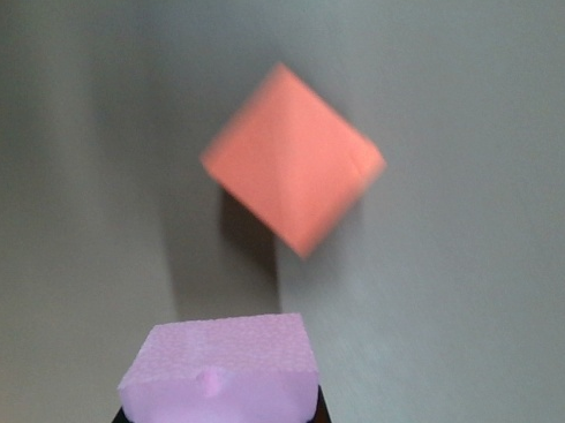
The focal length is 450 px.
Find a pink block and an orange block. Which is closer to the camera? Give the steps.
Pink block: pixel (219, 393), depth ≈ 13.2 cm
Orange block: pixel (288, 157), depth ≈ 20.8 cm
Depths: 13.2 < 20.8
Answer: pink block
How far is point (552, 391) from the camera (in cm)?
25.9
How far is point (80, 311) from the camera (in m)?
0.282
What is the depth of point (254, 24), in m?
0.261
